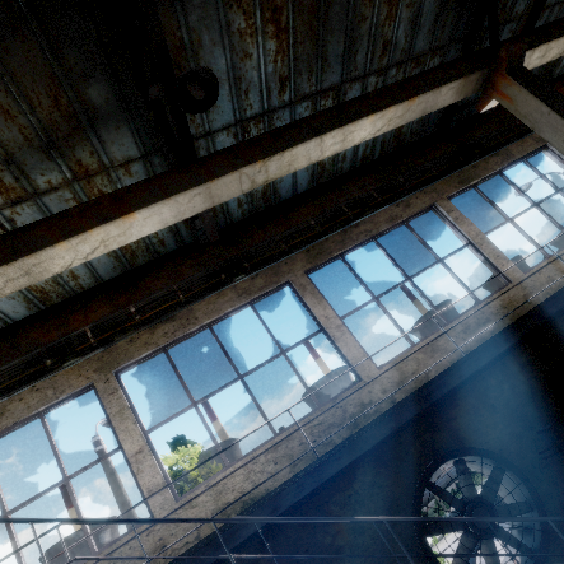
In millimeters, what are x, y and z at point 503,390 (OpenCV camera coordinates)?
(4191, 2045, 7106)

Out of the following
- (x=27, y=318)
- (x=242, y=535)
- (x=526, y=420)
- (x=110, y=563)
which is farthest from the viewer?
(x=27, y=318)

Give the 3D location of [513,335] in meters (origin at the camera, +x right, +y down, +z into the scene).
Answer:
(3.15, 0.73, 5.15)

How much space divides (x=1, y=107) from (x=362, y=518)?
6.27m

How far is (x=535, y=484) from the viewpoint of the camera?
6212 millimetres

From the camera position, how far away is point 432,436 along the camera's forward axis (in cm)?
673

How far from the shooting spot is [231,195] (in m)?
6.21

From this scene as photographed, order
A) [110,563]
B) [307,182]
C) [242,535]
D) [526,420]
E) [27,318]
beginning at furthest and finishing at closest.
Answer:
[307,182], [27,318], [526,420], [110,563], [242,535]

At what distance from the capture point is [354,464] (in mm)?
6213

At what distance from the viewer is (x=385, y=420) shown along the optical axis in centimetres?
463

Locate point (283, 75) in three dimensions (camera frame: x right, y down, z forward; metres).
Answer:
(0.08, -3.49, 7.39)

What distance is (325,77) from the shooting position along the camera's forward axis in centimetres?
785

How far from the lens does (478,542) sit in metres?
5.88

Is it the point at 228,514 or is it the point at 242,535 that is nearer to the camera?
the point at 242,535

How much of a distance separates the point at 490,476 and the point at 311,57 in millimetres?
7790

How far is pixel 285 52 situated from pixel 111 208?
391 centimetres

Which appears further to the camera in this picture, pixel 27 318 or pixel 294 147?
pixel 27 318

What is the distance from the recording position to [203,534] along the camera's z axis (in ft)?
20.1

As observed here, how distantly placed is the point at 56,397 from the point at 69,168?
3.84 meters

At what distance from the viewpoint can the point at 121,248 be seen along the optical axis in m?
8.30

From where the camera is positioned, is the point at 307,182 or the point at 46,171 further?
the point at 307,182

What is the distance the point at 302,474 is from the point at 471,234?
710 centimetres

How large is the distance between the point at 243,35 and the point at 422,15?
12.4ft
